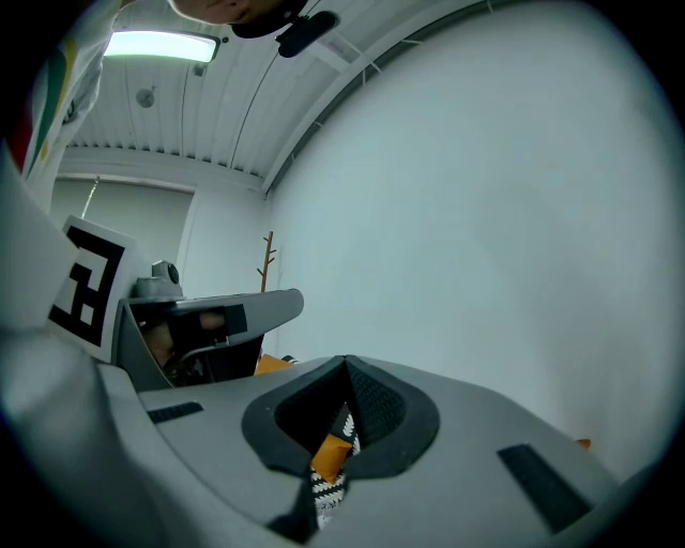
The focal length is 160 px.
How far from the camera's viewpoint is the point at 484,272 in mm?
362

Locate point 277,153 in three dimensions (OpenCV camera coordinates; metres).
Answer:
(-0.876, -1.649, 1.789)

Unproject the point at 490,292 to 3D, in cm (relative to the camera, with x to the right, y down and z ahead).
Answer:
(39.6, 4.5, 34.2)

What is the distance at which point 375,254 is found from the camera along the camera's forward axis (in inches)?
26.88

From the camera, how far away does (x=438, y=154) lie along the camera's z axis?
48.2 centimetres

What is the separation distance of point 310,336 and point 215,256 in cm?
187.3

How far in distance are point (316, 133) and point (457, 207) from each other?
179.7cm

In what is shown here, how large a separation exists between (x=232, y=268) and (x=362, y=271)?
2.04 meters

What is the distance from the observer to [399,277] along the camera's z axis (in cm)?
57.7

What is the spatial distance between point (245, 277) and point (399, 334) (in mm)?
2194

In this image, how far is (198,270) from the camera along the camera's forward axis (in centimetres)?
172.7

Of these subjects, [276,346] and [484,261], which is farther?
[276,346]

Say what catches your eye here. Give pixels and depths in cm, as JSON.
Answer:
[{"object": "coat stand", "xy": [268, 256], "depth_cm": 145.6}]

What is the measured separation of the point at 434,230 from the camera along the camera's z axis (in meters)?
0.49

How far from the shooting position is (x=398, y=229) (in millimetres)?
603

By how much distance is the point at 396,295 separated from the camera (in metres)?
0.58

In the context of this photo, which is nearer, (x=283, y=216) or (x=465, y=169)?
(x=465, y=169)

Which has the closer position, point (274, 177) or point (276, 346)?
point (276, 346)
